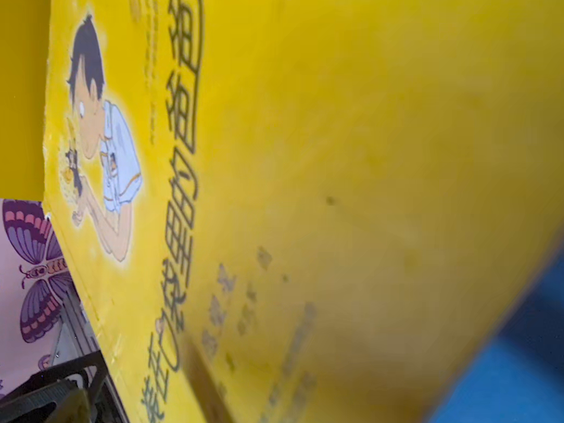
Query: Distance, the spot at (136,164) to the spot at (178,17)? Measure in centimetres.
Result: I get 4 centimetres.
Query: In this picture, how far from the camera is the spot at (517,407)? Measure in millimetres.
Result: The depth is 115 millimetres.
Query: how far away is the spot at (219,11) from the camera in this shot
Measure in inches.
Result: That's 3 inches.
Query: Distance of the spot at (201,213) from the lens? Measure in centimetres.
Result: About 8 centimetres.
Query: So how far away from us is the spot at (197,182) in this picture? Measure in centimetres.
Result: Roughly 8 centimetres.
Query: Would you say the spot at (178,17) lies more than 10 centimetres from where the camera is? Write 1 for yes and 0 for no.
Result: 0
